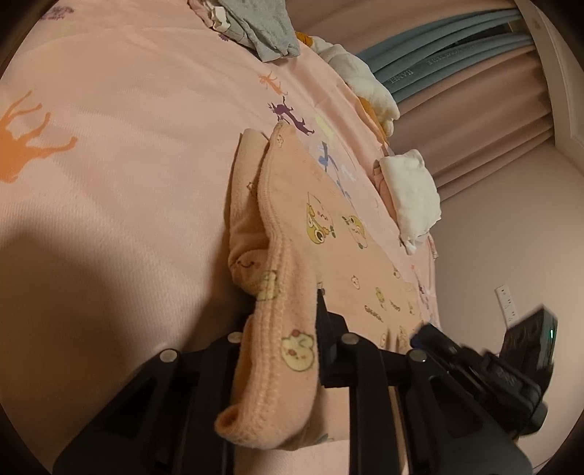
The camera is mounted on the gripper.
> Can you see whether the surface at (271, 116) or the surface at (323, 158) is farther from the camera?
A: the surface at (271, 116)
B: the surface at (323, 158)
B
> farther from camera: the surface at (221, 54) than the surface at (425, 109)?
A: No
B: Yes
A
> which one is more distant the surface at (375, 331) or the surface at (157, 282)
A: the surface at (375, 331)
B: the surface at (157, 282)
A
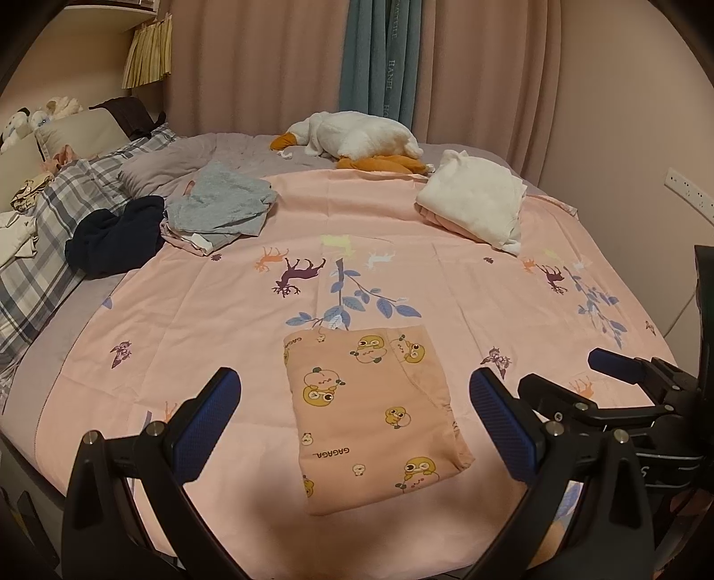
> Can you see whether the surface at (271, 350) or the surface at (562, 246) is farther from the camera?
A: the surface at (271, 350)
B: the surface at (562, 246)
B
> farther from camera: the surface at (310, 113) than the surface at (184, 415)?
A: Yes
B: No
A
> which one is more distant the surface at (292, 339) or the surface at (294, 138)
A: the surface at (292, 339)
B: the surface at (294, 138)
B
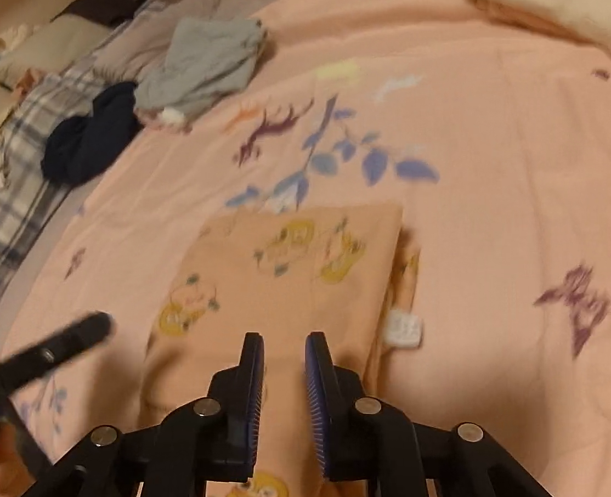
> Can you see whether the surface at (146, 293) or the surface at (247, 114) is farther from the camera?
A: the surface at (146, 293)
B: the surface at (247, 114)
B
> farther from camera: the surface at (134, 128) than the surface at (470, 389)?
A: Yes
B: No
A
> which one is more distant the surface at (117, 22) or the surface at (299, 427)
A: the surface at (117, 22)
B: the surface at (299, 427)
A
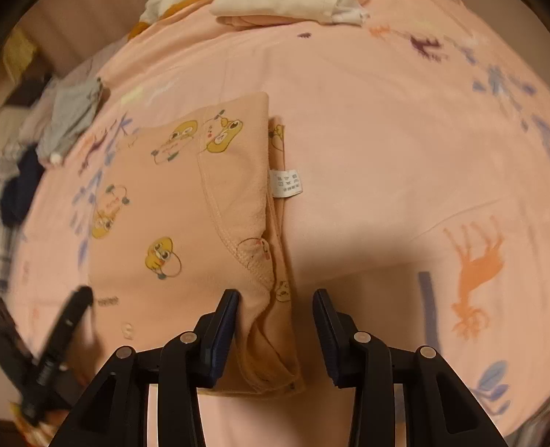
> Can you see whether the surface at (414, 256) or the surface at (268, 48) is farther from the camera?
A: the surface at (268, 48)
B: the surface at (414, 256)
A
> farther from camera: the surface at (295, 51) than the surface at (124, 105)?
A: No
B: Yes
A
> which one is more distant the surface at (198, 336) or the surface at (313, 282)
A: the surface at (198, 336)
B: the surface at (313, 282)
B
